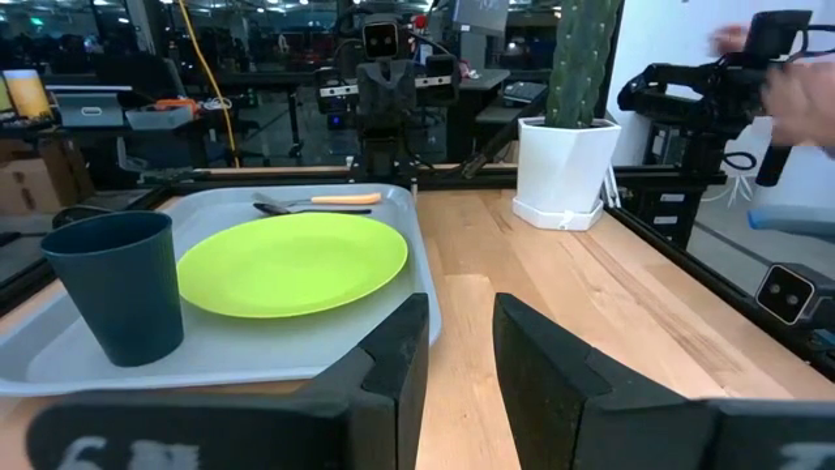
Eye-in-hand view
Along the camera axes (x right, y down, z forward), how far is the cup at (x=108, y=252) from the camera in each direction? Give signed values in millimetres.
(-210, 9, 281)
